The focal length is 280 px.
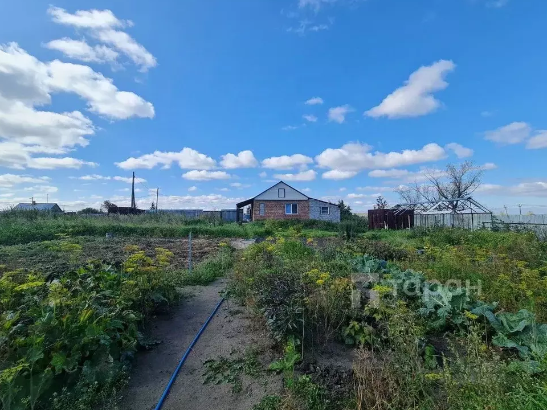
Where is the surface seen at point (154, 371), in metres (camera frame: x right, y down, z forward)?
(-1.13, 1.58, 2.63)

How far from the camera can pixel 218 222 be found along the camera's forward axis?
70.8 ft

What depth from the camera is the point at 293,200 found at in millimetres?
26231

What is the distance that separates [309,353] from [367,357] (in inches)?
23.6

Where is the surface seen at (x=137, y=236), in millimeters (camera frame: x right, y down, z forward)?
(-7161, 1689, 14517)

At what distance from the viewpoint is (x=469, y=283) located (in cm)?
403

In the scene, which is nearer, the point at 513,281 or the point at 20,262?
the point at 513,281

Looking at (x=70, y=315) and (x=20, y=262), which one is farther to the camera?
(x=20, y=262)

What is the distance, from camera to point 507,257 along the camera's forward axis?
5235 mm

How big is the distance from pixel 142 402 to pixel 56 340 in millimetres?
859

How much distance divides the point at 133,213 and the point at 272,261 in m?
23.8

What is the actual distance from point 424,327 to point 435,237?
8.69 m

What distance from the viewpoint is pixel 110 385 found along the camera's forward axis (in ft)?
7.50

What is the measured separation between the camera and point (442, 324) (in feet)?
9.66

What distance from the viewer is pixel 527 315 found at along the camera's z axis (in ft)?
8.46

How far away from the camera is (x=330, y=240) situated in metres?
9.33

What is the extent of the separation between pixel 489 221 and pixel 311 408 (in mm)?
16217

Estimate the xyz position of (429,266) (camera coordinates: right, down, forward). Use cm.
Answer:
(284, 113, 515)

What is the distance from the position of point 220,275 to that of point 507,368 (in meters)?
5.49

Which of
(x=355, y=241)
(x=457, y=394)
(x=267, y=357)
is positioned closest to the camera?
(x=457, y=394)

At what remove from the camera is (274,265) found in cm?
512

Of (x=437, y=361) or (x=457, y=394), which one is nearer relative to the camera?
(x=457, y=394)

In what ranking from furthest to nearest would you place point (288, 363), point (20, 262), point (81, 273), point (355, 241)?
point (355, 241), point (20, 262), point (81, 273), point (288, 363)
